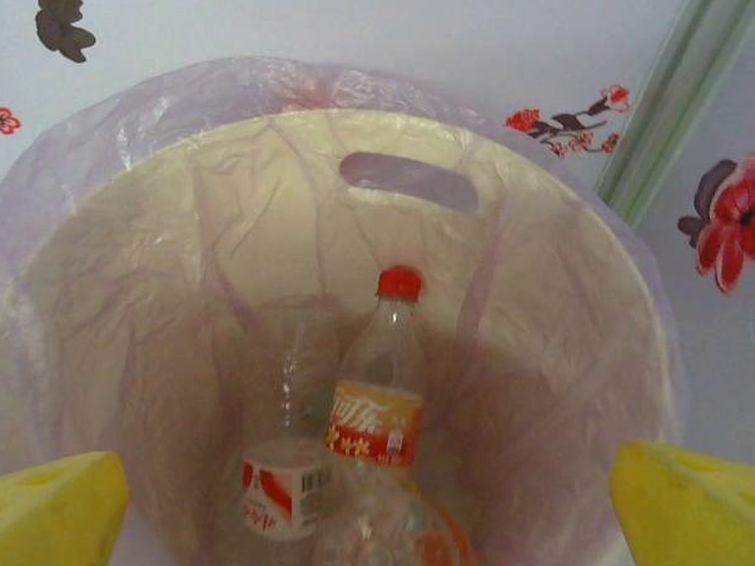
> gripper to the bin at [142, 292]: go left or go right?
Left
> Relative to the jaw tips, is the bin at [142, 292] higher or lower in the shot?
Higher
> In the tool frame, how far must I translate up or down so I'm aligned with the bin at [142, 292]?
Down by 0.051 meters
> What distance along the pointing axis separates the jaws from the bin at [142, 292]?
0.181 meters
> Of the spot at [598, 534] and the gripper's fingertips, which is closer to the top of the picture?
The gripper's fingertips
